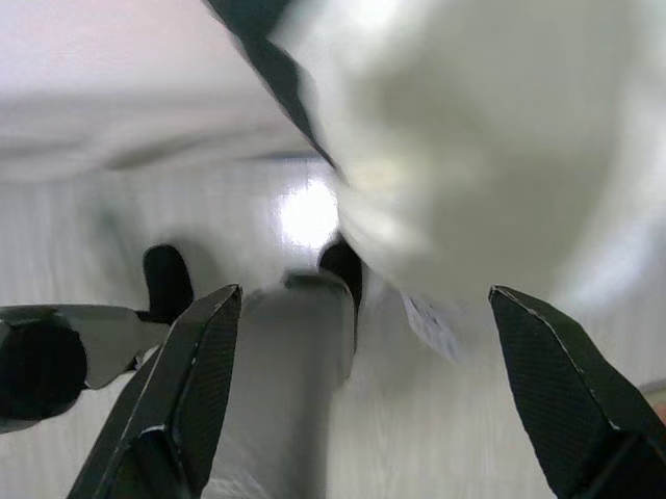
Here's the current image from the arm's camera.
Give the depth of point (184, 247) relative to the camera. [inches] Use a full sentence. Point (184, 247) sits 25.6in from the camera.
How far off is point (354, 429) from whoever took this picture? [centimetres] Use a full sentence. Point (354, 429) sits 65.4cm from the camera.
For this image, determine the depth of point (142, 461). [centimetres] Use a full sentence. The camera is separated from point (142, 461) by 6.4cm.
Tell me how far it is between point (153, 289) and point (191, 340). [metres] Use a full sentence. The actual distance between point (153, 289) and point (191, 340) is close to 0.613m.
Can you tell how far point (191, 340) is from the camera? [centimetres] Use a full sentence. Point (191, 340) lies at roughly 8.1cm from the camera.
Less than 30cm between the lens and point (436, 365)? no
